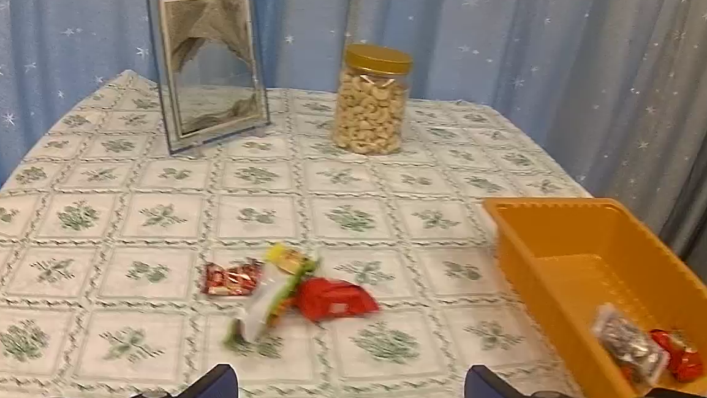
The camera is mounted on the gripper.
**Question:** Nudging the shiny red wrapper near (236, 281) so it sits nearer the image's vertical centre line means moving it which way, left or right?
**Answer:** right

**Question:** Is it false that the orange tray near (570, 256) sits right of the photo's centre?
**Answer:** no

